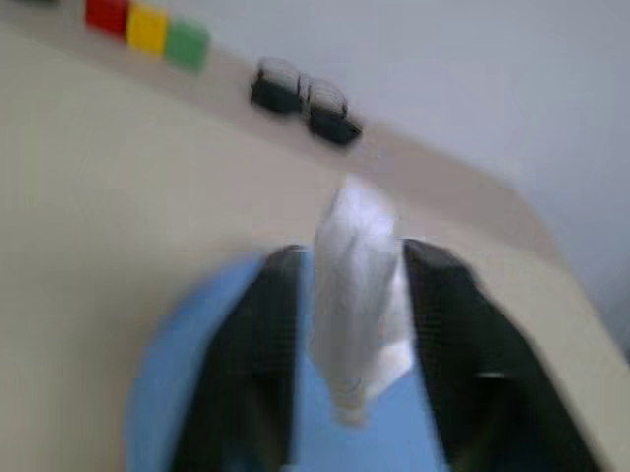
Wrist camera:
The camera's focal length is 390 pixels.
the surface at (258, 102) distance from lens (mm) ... 479
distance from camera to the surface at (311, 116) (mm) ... 477
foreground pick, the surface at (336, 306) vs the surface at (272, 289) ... surface at (272, 289)
